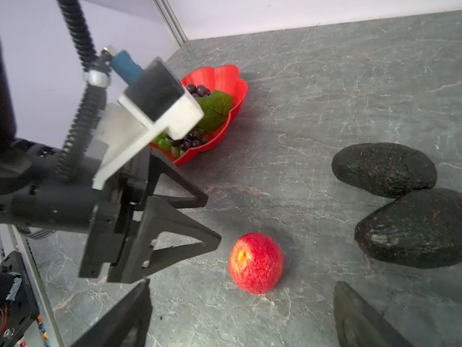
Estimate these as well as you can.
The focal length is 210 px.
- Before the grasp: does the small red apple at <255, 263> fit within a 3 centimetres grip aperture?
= Nope.
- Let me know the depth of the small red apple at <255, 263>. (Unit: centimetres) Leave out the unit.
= 19.6
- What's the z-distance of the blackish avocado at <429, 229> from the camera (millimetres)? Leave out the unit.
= 159
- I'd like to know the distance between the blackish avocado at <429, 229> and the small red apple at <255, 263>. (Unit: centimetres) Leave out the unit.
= 13.9
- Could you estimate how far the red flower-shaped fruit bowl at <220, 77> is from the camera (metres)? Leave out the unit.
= 0.444
